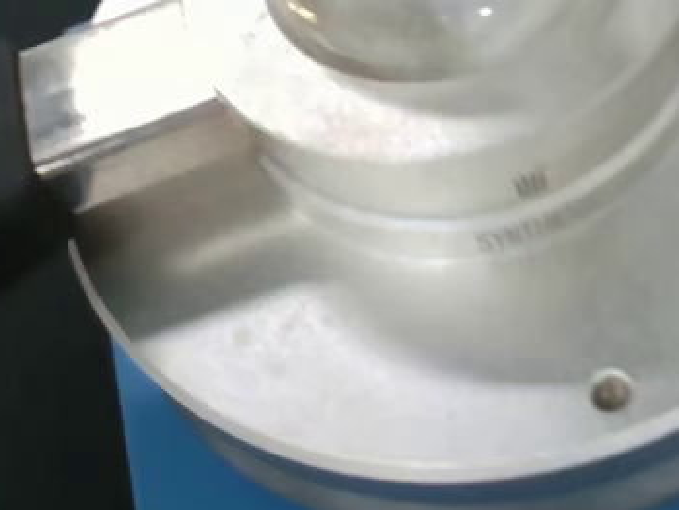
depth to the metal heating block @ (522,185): 17.1 cm
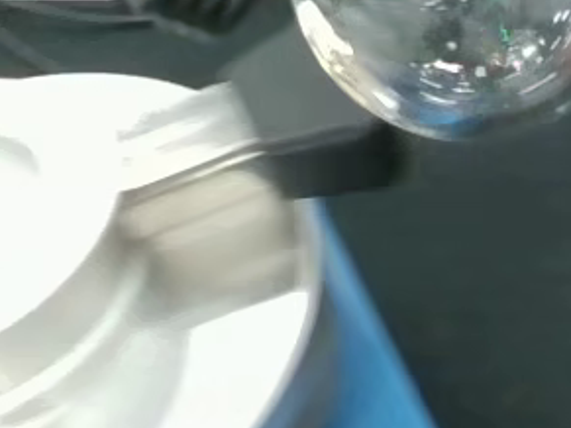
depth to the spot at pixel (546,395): 32.6 cm
